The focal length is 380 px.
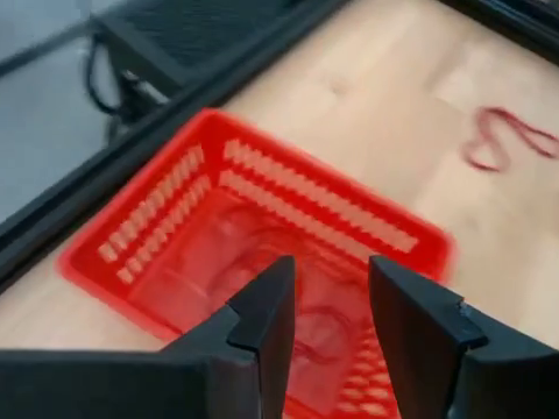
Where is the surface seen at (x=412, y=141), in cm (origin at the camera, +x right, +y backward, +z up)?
(10.8, -30.0, 5.5)

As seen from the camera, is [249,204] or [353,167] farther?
[353,167]

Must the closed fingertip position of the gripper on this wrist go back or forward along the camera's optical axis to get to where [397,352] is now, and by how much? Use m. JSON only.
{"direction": "back", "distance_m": 0.027}

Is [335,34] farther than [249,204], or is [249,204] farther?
[335,34]

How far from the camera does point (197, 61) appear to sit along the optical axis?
2.250 ft

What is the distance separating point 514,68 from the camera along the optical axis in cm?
37.6

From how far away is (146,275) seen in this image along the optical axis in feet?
0.690

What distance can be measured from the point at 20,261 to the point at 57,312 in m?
0.032

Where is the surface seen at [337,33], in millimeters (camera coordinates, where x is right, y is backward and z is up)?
(55, -356, 167)

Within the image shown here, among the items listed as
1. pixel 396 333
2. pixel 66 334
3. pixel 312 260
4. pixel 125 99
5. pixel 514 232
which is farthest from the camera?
pixel 125 99

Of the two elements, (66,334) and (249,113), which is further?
(249,113)

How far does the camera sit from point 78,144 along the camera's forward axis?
1.222 metres

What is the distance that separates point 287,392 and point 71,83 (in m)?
1.468

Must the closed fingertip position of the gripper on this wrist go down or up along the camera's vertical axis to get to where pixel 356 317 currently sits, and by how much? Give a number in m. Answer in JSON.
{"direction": "down", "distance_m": 0.043}

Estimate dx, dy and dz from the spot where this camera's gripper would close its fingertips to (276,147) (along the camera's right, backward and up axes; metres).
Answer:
(-0.017, -0.094, 0.053)

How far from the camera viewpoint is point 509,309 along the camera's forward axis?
236 millimetres

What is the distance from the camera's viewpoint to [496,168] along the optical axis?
299 millimetres

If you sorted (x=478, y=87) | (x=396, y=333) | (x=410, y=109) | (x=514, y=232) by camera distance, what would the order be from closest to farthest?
(x=396, y=333) → (x=514, y=232) → (x=410, y=109) → (x=478, y=87)

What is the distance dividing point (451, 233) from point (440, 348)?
0.219 meters

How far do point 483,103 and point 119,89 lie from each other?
0.751 metres

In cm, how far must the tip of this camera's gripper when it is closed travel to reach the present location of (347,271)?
12.6

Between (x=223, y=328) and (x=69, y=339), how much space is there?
0.164 metres

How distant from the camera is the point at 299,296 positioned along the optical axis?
21.9cm

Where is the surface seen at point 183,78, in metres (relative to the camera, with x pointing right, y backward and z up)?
(-0.165, -0.660, 0.226)

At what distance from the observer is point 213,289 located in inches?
8.39

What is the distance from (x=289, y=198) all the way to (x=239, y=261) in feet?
0.156

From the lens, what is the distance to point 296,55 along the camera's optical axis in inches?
13.00
